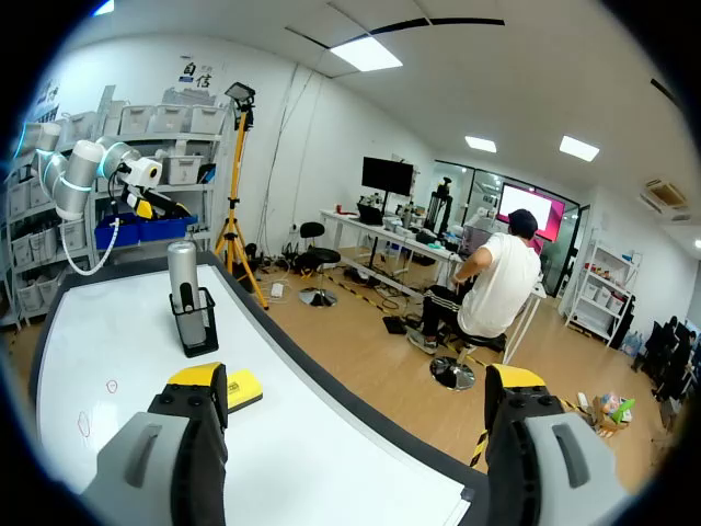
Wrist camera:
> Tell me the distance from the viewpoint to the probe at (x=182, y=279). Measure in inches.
Roughly 11.3in from the viewpoint.
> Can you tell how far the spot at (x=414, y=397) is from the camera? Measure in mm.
Around 1245mm.
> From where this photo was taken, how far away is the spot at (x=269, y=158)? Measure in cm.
Looks like 237.6cm.
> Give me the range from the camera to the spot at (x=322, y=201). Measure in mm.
The camera is 3206mm from the spot at (x=322, y=201).
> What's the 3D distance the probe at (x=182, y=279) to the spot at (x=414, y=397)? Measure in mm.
Roughly 1392mm in a straight line.
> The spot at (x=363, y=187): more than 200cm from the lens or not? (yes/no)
yes
